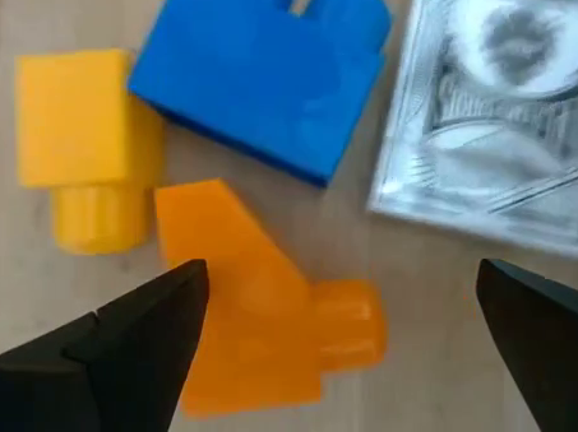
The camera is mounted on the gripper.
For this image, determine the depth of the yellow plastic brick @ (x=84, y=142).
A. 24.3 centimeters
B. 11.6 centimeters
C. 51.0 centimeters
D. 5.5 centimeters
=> B. 11.6 centimeters
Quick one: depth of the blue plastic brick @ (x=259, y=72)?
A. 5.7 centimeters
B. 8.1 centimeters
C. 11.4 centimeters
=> C. 11.4 centimeters
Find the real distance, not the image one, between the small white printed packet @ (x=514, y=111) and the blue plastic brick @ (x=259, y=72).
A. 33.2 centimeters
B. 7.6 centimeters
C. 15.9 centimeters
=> B. 7.6 centimeters
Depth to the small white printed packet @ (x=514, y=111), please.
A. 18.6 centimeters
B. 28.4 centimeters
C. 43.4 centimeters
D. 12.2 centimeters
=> D. 12.2 centimeters
